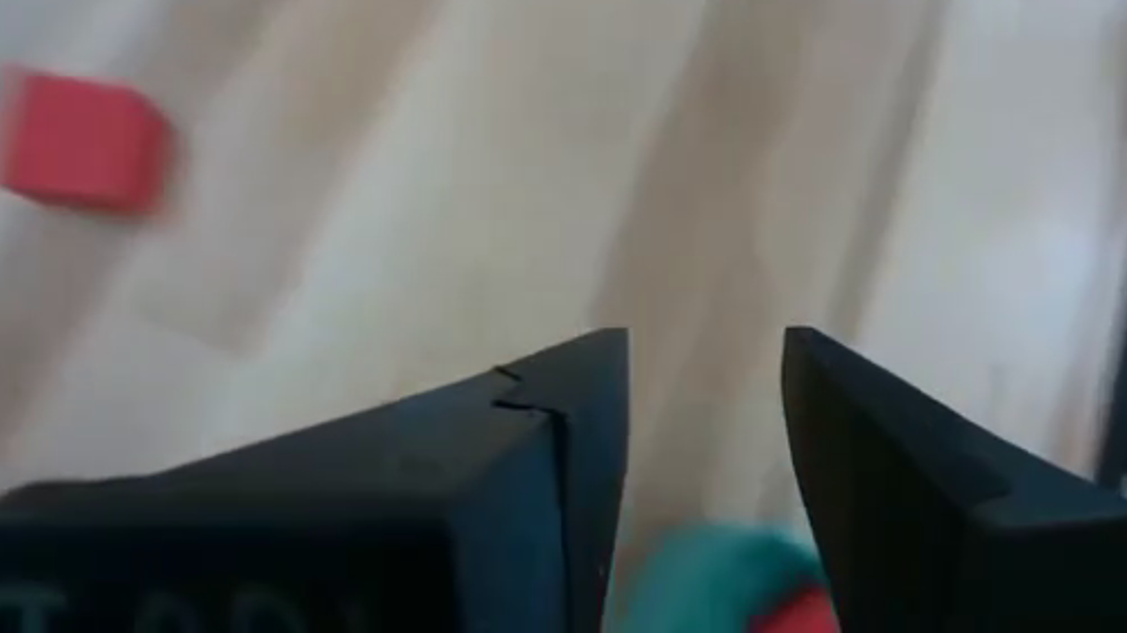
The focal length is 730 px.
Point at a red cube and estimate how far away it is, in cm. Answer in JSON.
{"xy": [79, 140], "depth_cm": 18.7}
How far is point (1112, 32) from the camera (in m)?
0.36
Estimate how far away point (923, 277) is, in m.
0.30
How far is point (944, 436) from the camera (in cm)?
7.0
